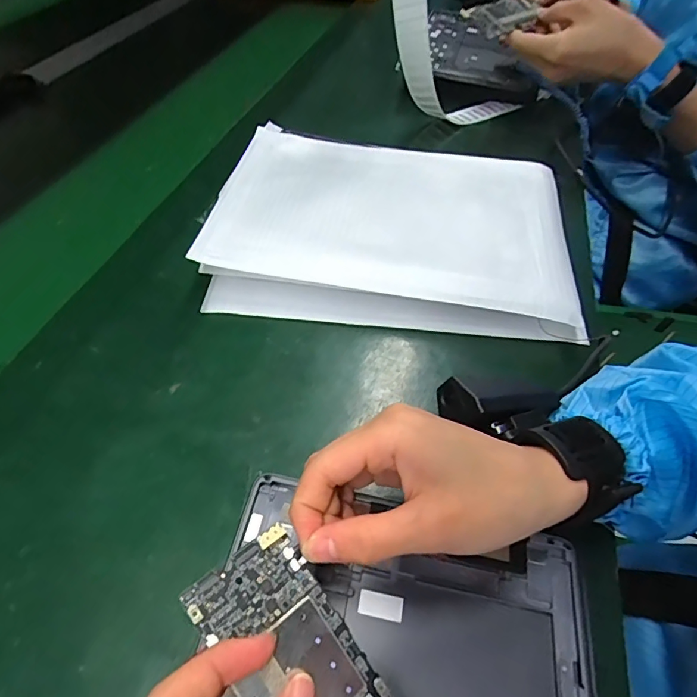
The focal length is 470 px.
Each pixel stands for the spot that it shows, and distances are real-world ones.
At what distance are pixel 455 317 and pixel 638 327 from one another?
0.35 metres

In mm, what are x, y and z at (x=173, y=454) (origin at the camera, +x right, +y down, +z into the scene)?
(-105, 63, 283)

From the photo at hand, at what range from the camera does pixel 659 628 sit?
0.31 metres

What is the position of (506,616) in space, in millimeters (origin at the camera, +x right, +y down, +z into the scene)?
(75, 128, 225)

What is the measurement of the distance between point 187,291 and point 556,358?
0.29 meters

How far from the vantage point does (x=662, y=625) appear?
31.4cm

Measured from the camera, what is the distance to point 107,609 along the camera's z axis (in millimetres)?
229

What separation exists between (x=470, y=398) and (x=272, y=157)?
12.43 inches

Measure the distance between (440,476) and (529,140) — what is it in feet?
1.69

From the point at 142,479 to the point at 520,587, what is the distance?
0.21 metres

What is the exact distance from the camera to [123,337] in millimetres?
334

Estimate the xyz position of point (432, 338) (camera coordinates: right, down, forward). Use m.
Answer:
(0.062, -0.007, 0.348)

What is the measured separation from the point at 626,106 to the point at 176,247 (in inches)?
20.02

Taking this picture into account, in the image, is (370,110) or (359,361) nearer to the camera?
(359,361)

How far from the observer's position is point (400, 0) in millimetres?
460

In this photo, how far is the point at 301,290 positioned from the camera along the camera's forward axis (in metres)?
0.35

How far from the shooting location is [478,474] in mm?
191

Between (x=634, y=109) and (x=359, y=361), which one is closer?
(x=359, y=361)

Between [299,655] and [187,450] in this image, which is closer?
[299,655]

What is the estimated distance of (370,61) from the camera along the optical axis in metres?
0.69

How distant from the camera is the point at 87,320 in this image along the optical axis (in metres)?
0.34

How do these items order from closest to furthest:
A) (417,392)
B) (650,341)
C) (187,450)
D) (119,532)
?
1. (119,532)
2. (187,450)
3. (417,392)
4. (650,341)

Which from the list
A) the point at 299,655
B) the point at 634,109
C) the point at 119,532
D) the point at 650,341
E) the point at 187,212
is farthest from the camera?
the point at 650,341
